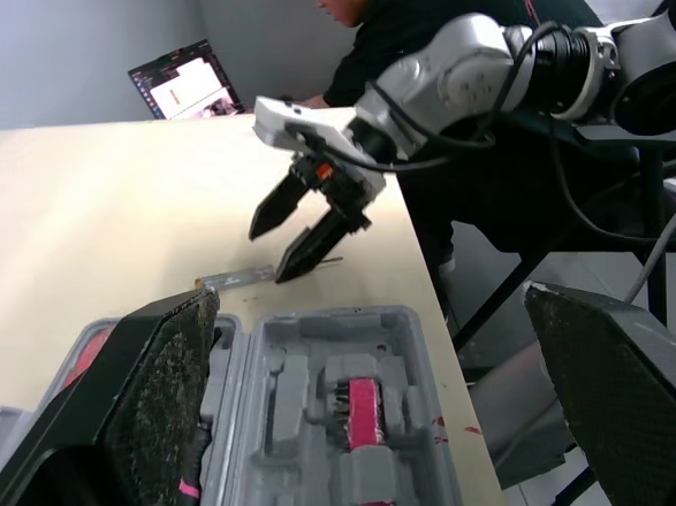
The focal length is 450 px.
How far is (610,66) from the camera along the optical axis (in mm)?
311

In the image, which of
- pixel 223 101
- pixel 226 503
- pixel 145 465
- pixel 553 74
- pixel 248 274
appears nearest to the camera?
pixel 145 465

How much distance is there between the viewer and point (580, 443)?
8.3cm

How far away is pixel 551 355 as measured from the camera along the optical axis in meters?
0.096

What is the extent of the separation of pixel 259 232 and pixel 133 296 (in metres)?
0.117

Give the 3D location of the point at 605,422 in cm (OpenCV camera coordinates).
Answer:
(4.4, 2.8, 7.5)

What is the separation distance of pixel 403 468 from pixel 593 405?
0.186 m

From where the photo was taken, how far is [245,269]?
1.312ft

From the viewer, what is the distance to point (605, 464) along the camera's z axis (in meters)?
0.076

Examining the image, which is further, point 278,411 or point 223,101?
point 223,101

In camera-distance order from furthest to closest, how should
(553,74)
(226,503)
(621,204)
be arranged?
(621,204)
(553,74)
(226,503)

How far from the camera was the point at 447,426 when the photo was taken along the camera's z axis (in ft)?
0.892

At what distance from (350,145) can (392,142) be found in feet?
0.160

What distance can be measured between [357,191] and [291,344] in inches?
4.57

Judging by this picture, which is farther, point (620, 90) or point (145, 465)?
point (620, 90)

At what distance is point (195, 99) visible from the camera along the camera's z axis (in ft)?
3.349

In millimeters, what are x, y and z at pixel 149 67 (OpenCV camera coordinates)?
(-388, -383, 931)

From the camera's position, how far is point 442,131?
0.360 m

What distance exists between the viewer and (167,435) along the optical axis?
0.236ft

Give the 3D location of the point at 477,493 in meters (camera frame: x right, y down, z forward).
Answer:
(0.075, 0.129, 0.242)

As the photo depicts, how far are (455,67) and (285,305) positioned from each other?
0.696 feet

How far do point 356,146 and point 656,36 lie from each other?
0.203 m

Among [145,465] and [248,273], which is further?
[248,273]
